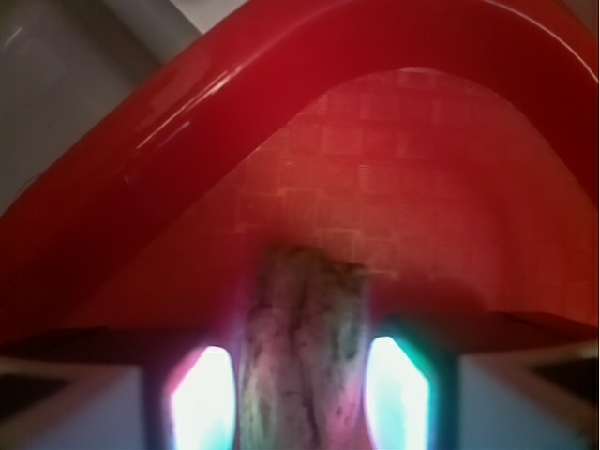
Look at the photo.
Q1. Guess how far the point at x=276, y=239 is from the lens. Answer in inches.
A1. About 2 inches.

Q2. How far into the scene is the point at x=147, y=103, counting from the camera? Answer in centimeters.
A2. Roughly 4 centimeters from the viewpoint.

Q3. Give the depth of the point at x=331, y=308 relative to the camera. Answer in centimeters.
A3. It's roughly 5 centimeters from the lens.

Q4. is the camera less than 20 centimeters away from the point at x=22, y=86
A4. Yes.

